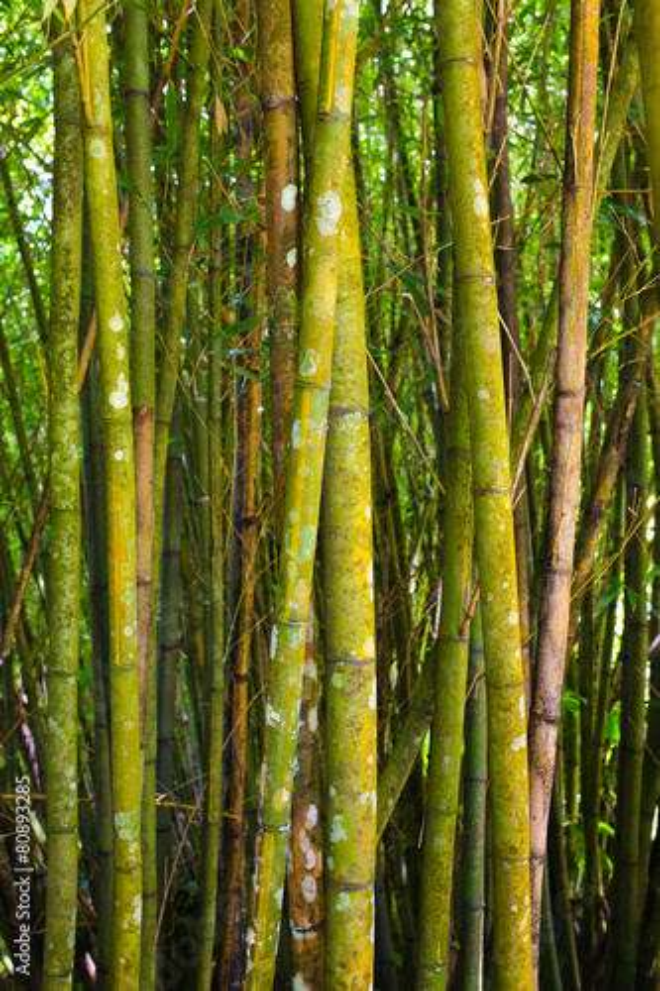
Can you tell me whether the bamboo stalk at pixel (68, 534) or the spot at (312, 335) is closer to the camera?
The spot at (312, 335).

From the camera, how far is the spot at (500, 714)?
8.7 feet.

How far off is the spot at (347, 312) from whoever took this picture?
8.4 feet.

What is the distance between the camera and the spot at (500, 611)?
8.6 feet.

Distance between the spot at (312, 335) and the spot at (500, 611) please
2.2 feet.

